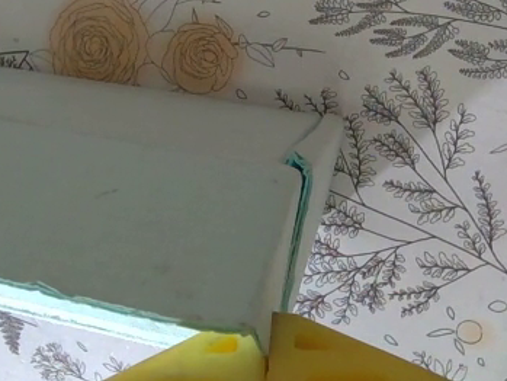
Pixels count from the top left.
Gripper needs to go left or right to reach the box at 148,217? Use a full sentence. Relative to my fingers, the box at 148,217 is on my left.
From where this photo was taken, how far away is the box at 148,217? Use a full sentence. The box at 148,217 lies at roughly 88 millimeters from the camera.
